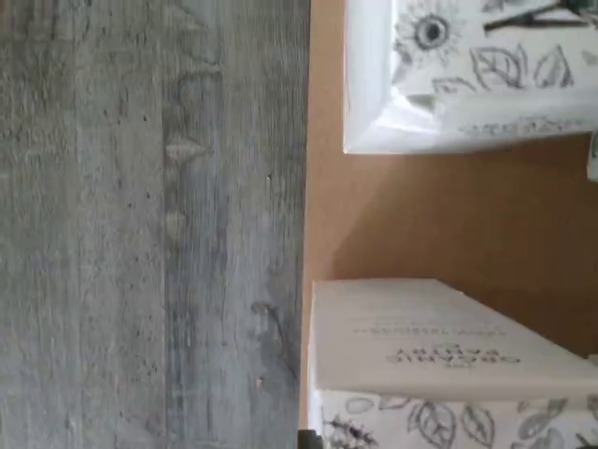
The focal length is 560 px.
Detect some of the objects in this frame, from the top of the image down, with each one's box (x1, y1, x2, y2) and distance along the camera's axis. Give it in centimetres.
1. brown cardboard sheet: [300, 0, 598, 426]; 29.6 cm
2. white floral box: [344, 0, 598, 153]; 11.2 cm

